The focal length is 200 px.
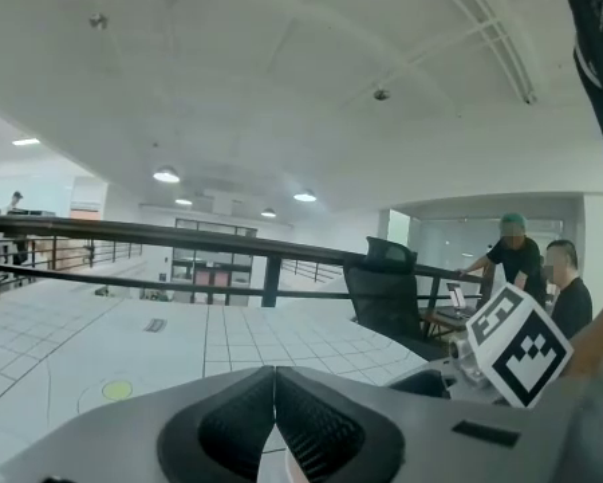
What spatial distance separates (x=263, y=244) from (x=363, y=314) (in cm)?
53.9

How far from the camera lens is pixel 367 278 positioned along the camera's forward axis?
37.60 inches

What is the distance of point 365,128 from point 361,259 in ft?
11.806

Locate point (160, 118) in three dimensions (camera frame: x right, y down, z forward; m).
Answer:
(-2.660, -2.516, 3.152)

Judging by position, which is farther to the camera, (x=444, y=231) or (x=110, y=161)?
(x=444, y=231)

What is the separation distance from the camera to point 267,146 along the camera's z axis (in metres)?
4.434

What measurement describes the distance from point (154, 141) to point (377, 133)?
4759mm

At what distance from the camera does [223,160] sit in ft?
15.972

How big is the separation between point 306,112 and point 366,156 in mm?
1685

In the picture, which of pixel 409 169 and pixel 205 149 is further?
pixel 205 149

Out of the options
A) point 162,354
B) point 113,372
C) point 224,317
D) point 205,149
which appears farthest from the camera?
point 205,149

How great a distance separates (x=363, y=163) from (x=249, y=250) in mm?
4336

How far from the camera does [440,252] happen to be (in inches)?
178.38

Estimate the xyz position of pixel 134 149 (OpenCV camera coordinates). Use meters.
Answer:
(-3.726, -2.260, 3.605)

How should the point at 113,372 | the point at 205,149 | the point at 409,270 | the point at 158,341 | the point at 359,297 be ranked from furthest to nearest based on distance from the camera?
the point at 205,149
the point at 409,270
the point at 359,297
the point at 158,341
the point at 113,372

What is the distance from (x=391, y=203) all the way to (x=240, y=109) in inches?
132.53

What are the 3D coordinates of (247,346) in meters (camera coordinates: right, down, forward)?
(-0.121, 0.240, 0.410)

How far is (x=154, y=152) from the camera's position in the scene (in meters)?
4.075

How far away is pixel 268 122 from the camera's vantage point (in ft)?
12.077

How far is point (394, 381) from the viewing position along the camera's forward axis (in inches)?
8.30

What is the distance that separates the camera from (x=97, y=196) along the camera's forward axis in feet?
10.710

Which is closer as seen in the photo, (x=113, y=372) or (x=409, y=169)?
(x=113, y=372)

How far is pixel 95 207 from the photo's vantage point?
3274 mm
